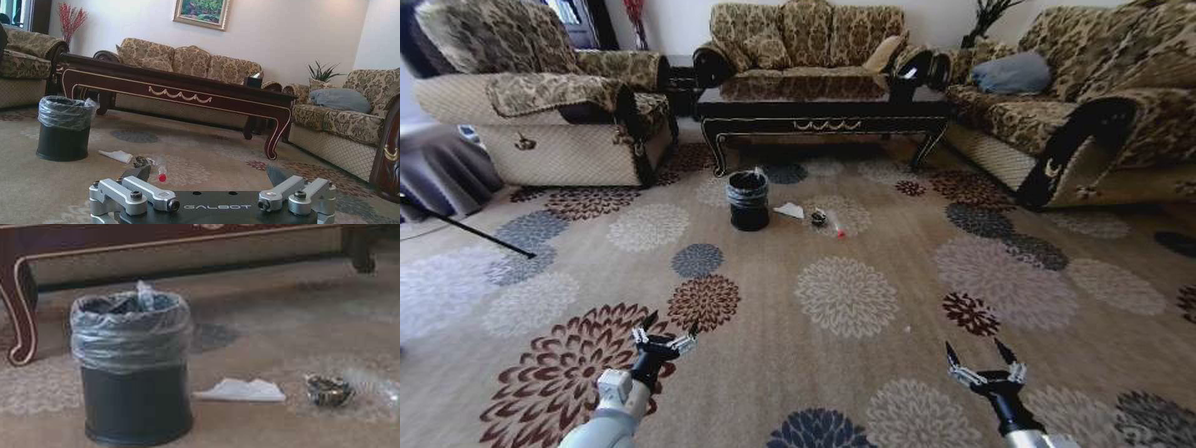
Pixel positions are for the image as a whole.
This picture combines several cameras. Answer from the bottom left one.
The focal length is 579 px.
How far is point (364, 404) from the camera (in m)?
1.199
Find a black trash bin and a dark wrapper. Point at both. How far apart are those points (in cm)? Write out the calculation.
Black trash bin: at (132, 368), depth ≈ 106.5 cm
Dark wrapper: at (330, 390), depth ≈ 118.0 cm
Difference across the image ≈ 40.7 cm
Depth difference = 118.0 - 106.5 = 11.5 cm
Total distance = √(difference across the image² + depth difference²) = √(40.7² + 11.5²) = 42.3 cm
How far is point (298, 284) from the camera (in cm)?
245.5
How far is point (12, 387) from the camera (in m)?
1.520
